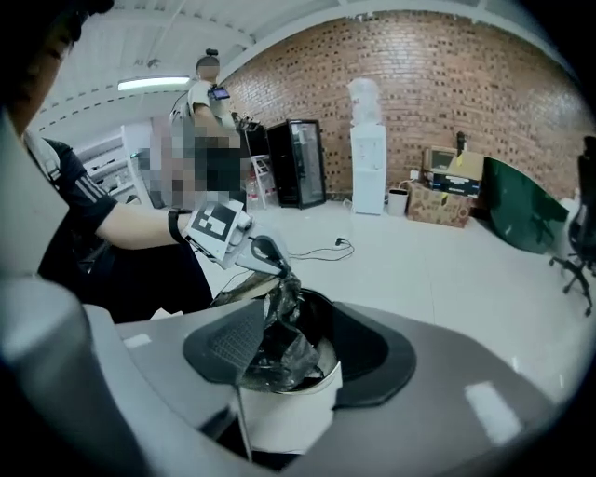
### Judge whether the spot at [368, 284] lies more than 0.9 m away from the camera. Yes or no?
no

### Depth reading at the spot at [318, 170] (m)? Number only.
1.66

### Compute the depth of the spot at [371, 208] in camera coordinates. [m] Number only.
1.30

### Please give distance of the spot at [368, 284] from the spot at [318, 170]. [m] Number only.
1.46

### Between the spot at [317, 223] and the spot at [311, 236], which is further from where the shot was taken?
spot at [317, 223]

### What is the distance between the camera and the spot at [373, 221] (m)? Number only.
1.22

